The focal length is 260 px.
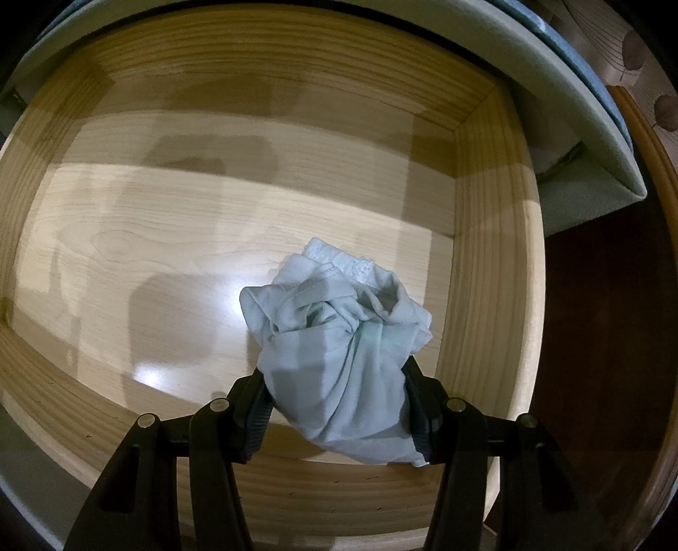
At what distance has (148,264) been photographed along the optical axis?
16.7 cm

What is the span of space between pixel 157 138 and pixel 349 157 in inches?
7.28

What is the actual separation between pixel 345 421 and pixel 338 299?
0.144ft

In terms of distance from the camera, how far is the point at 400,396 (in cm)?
8.8

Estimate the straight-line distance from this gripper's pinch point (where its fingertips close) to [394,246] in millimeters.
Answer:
112

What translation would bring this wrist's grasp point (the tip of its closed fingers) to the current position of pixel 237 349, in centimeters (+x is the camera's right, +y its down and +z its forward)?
(-7.5, 0.9, 5.1)

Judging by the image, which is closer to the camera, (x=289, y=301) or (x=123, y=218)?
(x=289, y=301)

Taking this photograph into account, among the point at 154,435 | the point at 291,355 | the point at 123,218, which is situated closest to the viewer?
the point at 154,435

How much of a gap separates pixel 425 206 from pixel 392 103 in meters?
0.12

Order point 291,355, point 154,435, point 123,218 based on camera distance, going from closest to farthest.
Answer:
point 154,435, point 291,355, point 123,218

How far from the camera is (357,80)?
195 mm

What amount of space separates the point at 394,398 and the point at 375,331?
26 mm

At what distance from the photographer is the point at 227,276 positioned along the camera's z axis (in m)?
0.18

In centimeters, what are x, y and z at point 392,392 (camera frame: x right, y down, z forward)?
(2.0, 3.8, 8.7)

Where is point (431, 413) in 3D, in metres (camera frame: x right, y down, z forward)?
(0.030, 0.040, 0.073)

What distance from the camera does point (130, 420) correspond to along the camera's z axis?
14.2 cm

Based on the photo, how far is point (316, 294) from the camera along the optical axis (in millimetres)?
93

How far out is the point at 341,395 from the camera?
86mm

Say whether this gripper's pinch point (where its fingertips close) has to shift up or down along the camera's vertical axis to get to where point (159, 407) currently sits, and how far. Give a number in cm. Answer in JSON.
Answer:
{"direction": "down", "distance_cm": 6.2}

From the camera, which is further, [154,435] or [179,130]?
[179,130]

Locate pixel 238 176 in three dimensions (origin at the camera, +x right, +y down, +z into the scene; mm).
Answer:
(-79, -88, 185)

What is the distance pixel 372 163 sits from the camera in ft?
0.68

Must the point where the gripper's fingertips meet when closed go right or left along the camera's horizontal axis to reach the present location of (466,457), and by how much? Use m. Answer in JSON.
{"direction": "right", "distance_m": 0.032}

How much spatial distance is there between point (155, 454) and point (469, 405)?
98 mm

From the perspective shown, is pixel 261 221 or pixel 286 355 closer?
pixel 286 355

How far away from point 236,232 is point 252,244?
0.054 feet

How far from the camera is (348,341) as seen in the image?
0.09 meters
